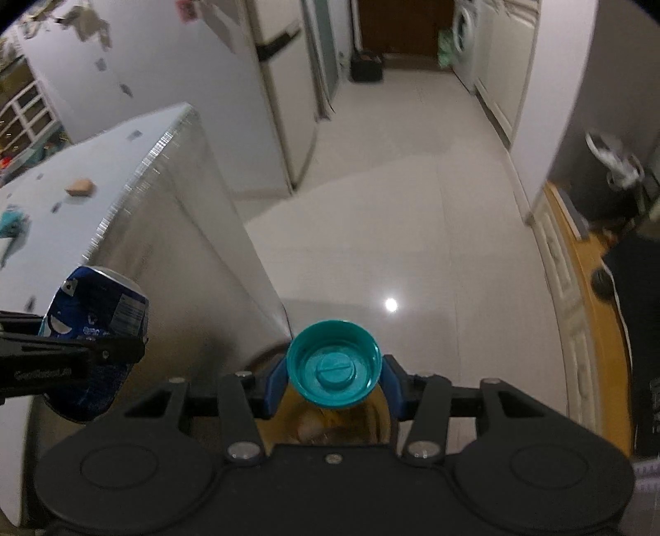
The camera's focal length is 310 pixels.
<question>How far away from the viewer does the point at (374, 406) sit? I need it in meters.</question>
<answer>From where the picture was taken, the point at (374, 406) is about 0.516m away.</answer>
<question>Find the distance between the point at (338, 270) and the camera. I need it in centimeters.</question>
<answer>Measured from the camera, the point at (338, 270) is 111.0cm away.</answer>
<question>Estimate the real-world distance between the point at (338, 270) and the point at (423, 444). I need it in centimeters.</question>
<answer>The distance of the point at (338, 270) from the point at (423, 444) is about 105.6cm.</answer>
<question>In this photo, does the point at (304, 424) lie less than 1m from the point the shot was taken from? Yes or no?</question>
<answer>yes</answer>
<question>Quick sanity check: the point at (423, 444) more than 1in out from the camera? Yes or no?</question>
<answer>yes</answer>
